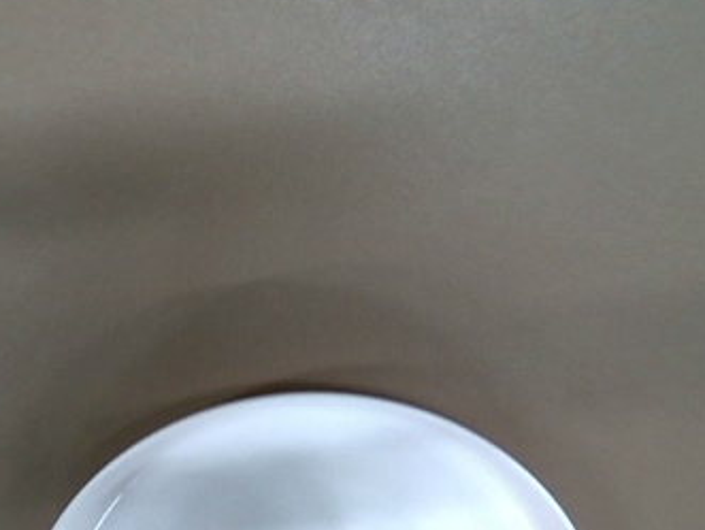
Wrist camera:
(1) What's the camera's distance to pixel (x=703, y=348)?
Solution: 261 millimeters
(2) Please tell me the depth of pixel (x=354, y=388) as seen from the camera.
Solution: 255 millimeters
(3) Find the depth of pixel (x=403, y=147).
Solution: 241 millimeters
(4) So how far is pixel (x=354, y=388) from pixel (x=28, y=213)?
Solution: 111 millimeters
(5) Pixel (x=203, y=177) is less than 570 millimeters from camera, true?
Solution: Yes
